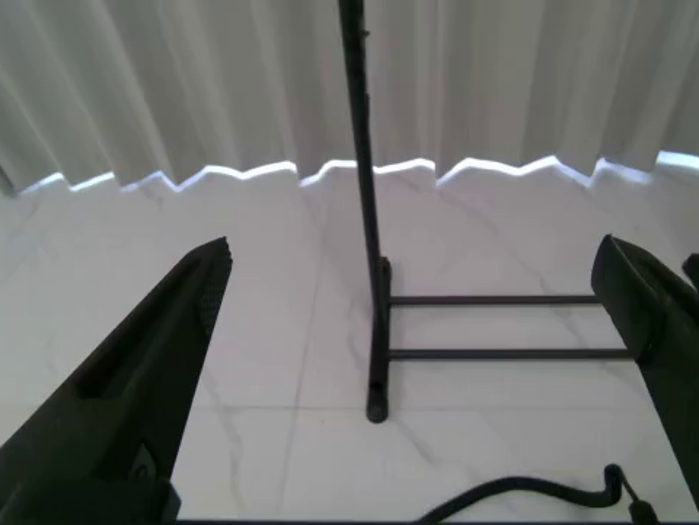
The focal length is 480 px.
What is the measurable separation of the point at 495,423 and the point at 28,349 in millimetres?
1013

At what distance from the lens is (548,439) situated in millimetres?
806

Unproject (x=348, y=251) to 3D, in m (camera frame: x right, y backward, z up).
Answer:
(0.002, -1.214, 0.028)

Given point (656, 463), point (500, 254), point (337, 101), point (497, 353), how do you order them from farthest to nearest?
point (337, 101), point (500, 254), point (497, 353), point (656, 463)

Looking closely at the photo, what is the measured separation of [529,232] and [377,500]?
766 millimetres

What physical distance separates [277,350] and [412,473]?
378 mm

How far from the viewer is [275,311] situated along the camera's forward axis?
1088 mm

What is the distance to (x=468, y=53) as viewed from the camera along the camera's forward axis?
1202mm

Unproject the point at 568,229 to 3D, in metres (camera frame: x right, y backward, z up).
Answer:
(0.573, -1.198, 0.085)

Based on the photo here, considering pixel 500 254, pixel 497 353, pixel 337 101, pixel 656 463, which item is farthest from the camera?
pixel 337 101

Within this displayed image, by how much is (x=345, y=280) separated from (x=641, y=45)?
94.0 centimetres

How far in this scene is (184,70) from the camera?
1313 mm

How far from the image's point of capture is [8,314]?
1.16 m

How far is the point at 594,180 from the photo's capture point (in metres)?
1.34

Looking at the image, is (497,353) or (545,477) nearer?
(545,477)

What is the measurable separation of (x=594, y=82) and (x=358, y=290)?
823mm

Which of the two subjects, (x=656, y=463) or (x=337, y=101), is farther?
(x=337, y=101)

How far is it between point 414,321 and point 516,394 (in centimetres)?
25.9

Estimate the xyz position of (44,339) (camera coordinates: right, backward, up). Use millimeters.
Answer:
(-687, -1096, -173)

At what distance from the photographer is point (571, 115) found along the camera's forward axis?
1285 mm

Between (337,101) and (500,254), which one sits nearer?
(500,254)

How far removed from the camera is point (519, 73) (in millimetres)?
1215

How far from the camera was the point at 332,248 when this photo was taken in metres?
1.23
